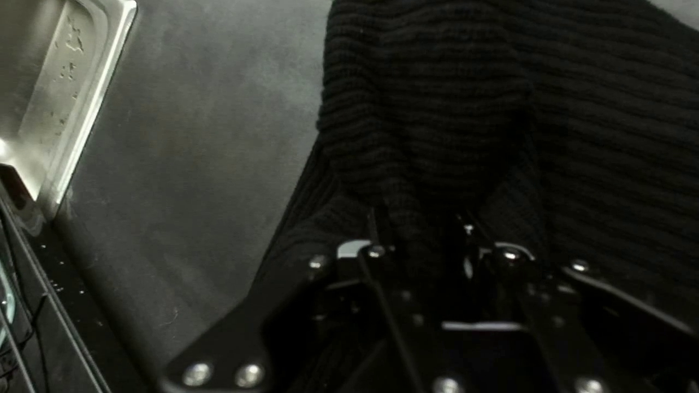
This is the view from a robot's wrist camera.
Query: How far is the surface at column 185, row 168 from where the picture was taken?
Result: About 29.6 cm.
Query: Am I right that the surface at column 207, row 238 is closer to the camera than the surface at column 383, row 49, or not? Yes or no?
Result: No.
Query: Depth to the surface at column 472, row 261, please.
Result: About 15.4 cm.
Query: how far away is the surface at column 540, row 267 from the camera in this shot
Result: About 12.3 cm.
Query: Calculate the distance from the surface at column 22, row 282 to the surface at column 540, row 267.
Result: About 36.6 cm.
